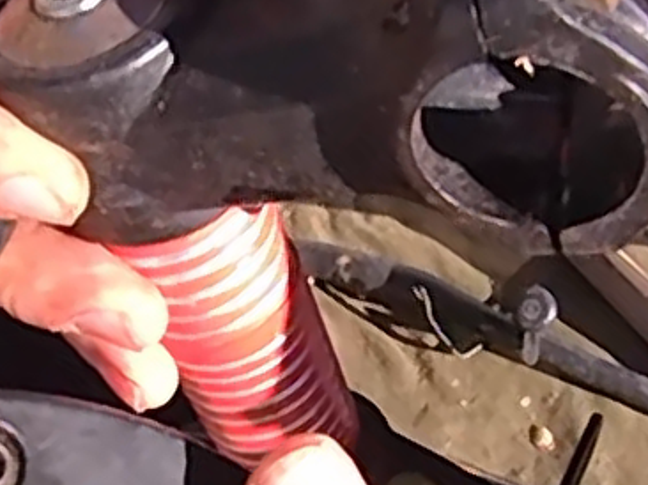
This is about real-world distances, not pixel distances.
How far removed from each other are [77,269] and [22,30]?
0.136 ft

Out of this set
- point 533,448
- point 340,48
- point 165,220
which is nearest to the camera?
point 340,48

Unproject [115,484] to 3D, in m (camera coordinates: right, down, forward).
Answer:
(-0.029, 0.034, 0.146)

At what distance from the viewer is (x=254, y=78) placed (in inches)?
5.65

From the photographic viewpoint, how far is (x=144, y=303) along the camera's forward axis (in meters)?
0.177

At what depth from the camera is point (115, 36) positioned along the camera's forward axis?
0.149 metres

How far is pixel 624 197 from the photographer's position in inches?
5.27

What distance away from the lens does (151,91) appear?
0.149 metres

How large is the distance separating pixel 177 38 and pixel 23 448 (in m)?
0.061

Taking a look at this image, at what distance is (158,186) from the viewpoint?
160mm

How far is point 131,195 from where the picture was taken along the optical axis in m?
0.163

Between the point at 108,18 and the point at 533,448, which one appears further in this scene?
the point at 533,448

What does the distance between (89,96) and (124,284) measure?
40 mm

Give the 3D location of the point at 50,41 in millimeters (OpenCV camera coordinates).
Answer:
(-40, -30, 151)

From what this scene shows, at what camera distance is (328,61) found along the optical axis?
0.137 m

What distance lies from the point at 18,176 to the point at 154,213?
2.3 centimetres

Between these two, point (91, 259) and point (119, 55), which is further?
point (91, 259)

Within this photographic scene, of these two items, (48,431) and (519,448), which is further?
(519,448)

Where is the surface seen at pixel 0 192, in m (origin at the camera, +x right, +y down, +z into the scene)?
(-0.048, -0.008, 0.153)

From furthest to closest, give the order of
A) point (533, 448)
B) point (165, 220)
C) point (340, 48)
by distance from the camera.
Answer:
point (533, 448) → point (165, 220) → point (340, 48)

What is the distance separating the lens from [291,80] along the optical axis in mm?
140

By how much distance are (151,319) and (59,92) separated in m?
0.048
